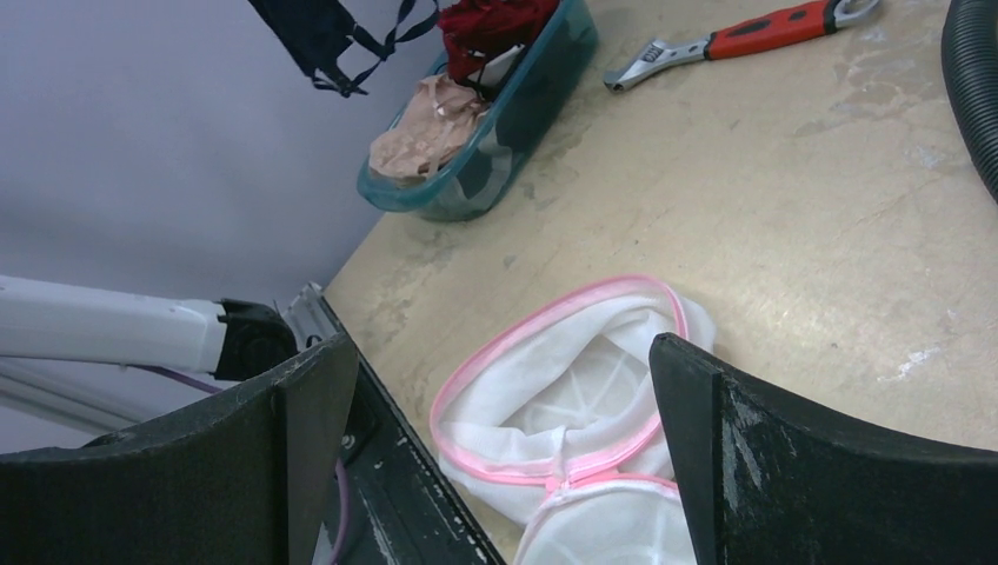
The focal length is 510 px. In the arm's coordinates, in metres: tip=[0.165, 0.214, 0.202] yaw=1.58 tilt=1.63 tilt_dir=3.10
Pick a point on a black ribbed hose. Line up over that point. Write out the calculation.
Black ribbed hose: pixel (965, 79)
Where the gripper would land: (741, 520)
Offset right in the picture ~ 0.198 m
Offset up in the picture ~ 0.191 m
Picture right, in the arm's axes = (cos(yaw), sin(yaw)) = (cos(1.58), sin(1.58)) = (-0.009, 1.000)
Picture up, in the arm's axes = (-sin(yaw), cos(yaw)) = (-1.000, -0.009)
Move = offset right * picture right + offset up * picture up = 0.198 * (-0.009, 1.000) + 0.191 * (-1.000, -0.009) = (-0.193, 0.196) m
Goal = tip + move = (0.165, 0.214) + (-0.193, 0.196) = (-0.028, 0.410) m
Distance to move = sqrt((-0.193)**2 + 0.196**2) = 0.275 m
Already lined up (within 0.02 m)? 0.275 >= 0.02, so no
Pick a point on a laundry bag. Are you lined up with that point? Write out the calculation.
Laundry bag: pixel (529, 377)
Where the gripper would land: (741, 520)
Offset right in the picture ~ -0.109 m
Offset up in the picture ~ 0.115 m
Picture right, in the arm's axes = (cos(yaw), sin(yaw)) = (cos(1.58), sin(1.58)) = (-0.009, 1.000)
Picture up, in the arm's axes = (-sin(yaw), cos(yaw)) = (-1.000, -0.009)
Move = offset right * picture right + offset up * picture up = -0.109 * (-0.009, 1.000) + 0.115 * (-1.000, -0.009) = (-0.114, -0.110) m
Goal = tip + move = (0.165, 0.214) + (-0.114, -0.110) = (0.051, 0.104) m
Distance to move = sqrt((-0.114)**2 + (-0.110)**2) = 0.158 m
Lined up (within 0.02 m)? 0.158 >= 0.02, so no
